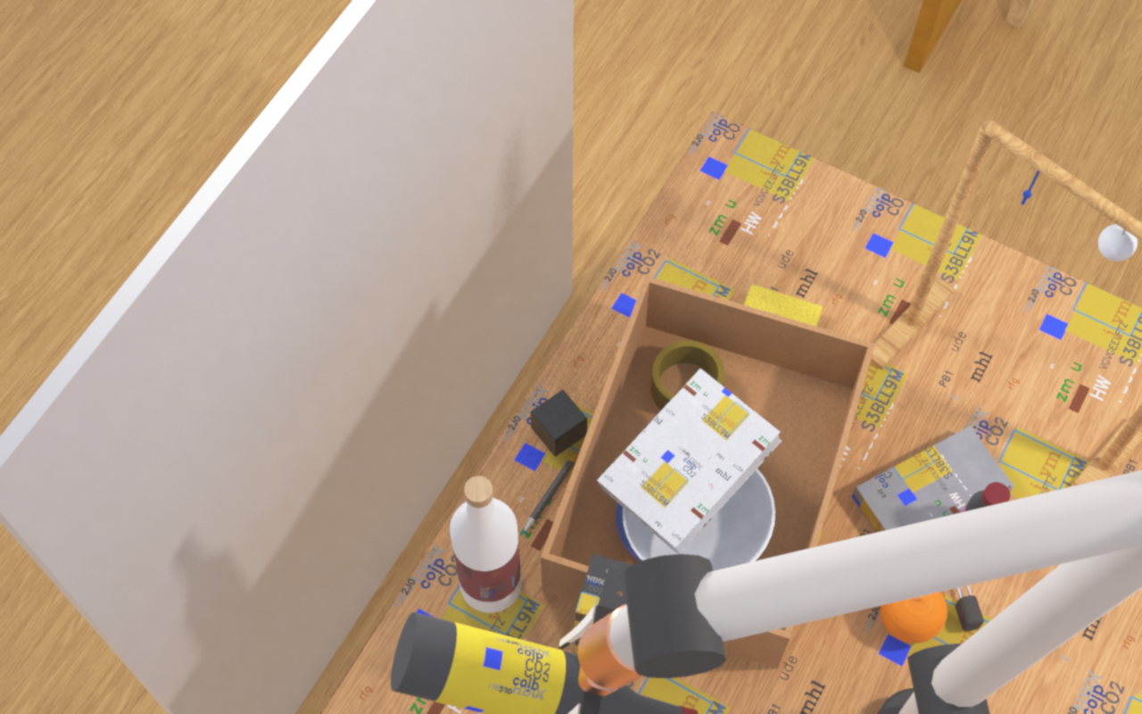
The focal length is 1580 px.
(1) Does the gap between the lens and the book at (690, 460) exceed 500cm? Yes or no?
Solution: no
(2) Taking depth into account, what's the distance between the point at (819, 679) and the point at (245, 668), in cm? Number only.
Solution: 88
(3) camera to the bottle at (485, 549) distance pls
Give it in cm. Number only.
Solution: 176
